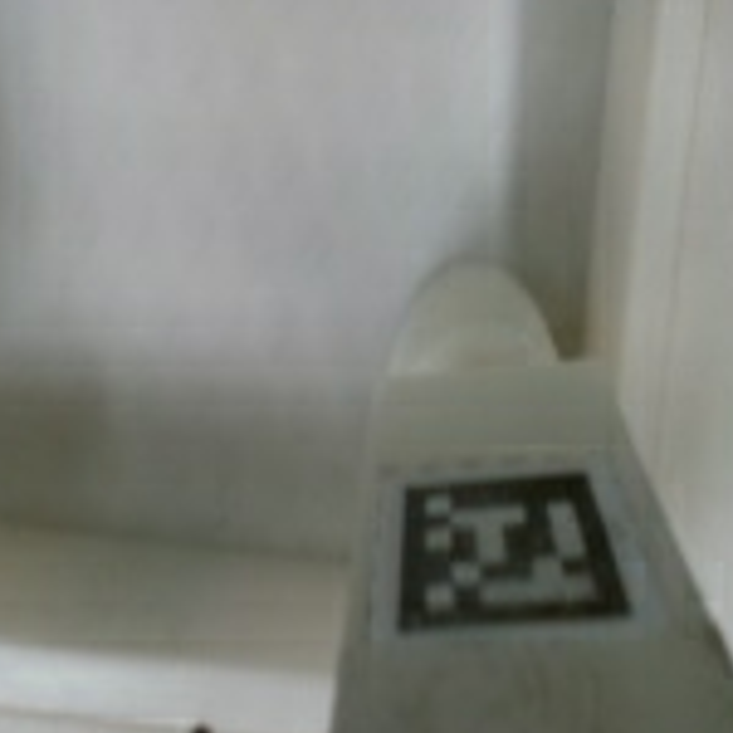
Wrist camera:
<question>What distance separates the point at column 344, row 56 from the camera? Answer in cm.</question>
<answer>The depth is 13 centimetres.</answer>
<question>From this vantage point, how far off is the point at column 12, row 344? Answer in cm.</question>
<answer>About 15 centimetres from the camera.</answer>
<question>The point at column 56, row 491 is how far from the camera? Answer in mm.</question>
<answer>Roughly 149 millimetres from the viewpoint.</answer>
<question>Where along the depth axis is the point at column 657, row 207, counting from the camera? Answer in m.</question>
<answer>Depth: 0.11 metres.</answer>
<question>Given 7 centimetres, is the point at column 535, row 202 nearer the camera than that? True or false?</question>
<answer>false</answer>
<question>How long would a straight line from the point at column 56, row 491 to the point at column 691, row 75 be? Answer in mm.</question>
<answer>Close to 118 millimetres.</answer>
